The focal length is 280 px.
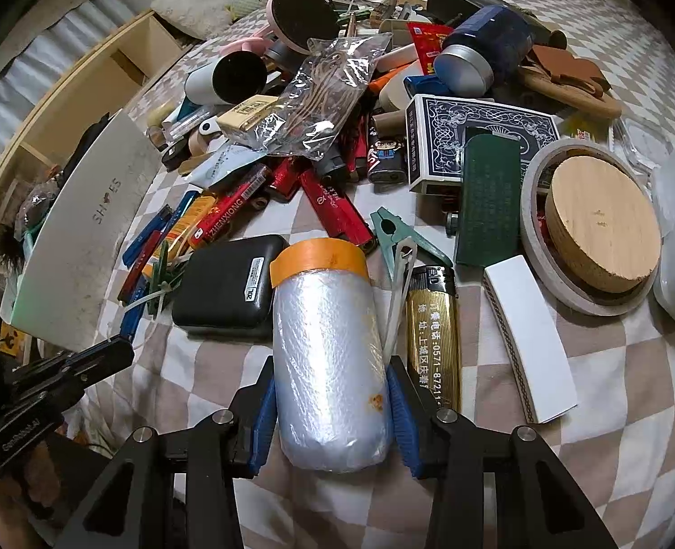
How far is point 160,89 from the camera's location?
0.557 metres

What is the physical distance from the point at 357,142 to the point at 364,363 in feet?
0.502

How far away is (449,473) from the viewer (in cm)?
5.0

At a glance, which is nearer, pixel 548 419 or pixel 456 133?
pixel 548 419

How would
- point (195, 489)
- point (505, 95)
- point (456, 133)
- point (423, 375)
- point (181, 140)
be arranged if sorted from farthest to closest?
point (181, 140) > point (505, 95) > point (456, 133) > point (423, 375) > point (195, 489)

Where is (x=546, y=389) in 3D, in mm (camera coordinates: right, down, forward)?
(74, 39, 71)

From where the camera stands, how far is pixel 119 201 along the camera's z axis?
0.873ft

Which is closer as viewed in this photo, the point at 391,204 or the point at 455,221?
the point at 455,221

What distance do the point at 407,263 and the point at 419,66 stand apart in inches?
6.39

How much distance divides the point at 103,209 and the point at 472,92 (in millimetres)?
388

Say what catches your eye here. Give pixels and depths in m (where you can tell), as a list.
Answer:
- gold lighter (431, 326): 0.109 m
- card deck (476, 132): 0.107 m
- wooden lid (602, 226)

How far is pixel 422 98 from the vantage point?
12.8 cm

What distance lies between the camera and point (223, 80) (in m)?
0.229

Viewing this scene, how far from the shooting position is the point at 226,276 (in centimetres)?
14.9

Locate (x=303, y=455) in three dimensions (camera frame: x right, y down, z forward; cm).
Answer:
(-1.1, 5.8, 7.5)

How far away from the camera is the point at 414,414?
0.076 m

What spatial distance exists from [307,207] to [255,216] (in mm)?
43

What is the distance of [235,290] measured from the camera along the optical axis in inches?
5.57
